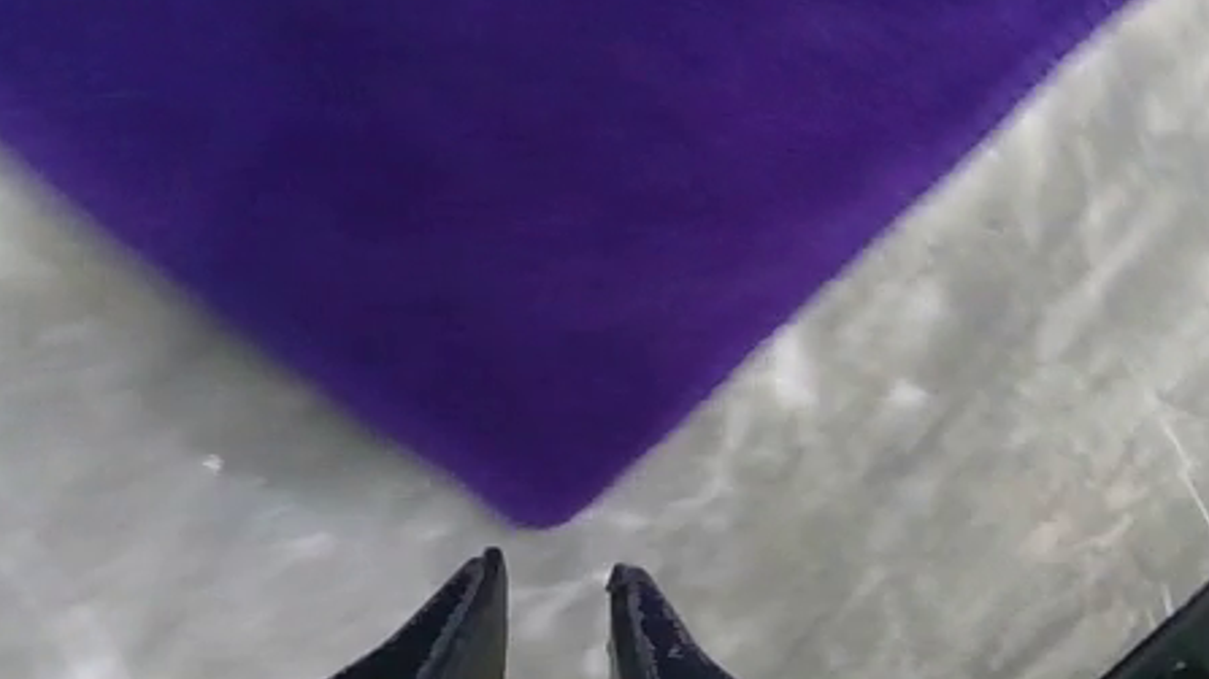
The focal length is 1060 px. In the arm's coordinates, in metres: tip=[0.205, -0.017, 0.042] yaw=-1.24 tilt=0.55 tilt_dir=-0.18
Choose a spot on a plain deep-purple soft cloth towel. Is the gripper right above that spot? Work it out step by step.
Plain deep-purple soft cloth towel: pixel (504, 104)
Where the gripper would land: (506, 482)
Offset right in the image ≈ 0.001 m
Offset up in the image ≈ 0.062 m
Image right, in the arm's axes = (cos(yaw), sin(yaw)) = (cos(-1.24), sin(-1.24)) = (0.325, -0.946)
Image up, in the arm's axes = (-sin(yaw), cos(yaw)) = (0.946, 0.325)
Move = offset right × image right + offset up × image up = 0.001 × (0.325, -0.946) + 0.062 × (0.946, 0.325) = (0.059, 0.019) m
Goal = tip + move = (0.205, -0.017) + (0.059, 0.019) = (0.264, 0.002) m
Distance to move = √(0.059² + 0.019²) = 0.062 m
Lined up (within 0.02 m)? 0.062 ≥ 0.02, so no
